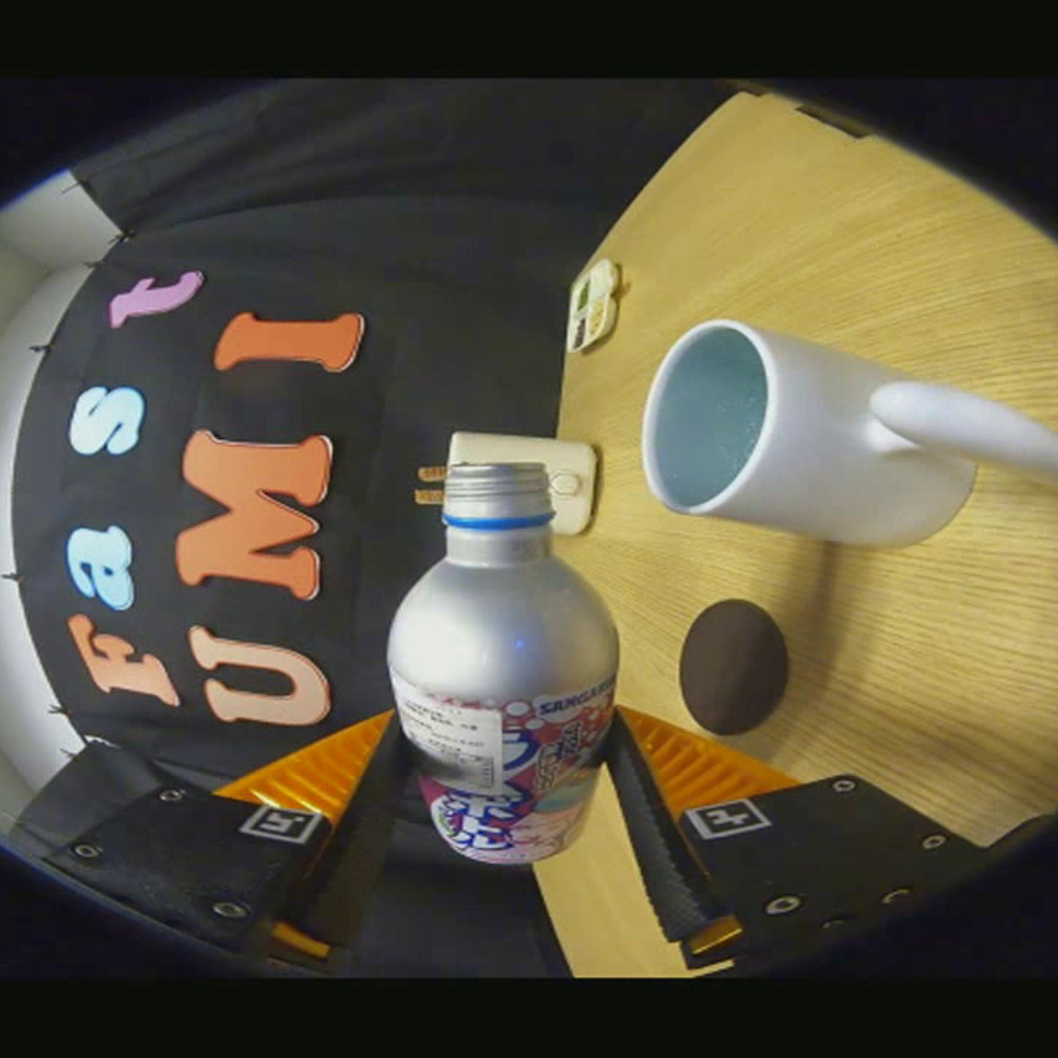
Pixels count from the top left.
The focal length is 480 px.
From the camera's view, does putting your hand on the left side of the bottle seen at (501, 637) and pushing move the bottle seen at (501, 637) toward the white cup seen at (803, 443)? Answer: yes
If a sheet were pulled sideways across the picture so it covered the bottle seen at (501, 637) before the white cup seen at (803, 443), which side would it come from, left or right? Answer: left
If the picture were mirrored top-to-bottom, would the bottle seen at (501, 637) then sit nearer the top edge than the white cup seen at (803, 443)? Answer: yes
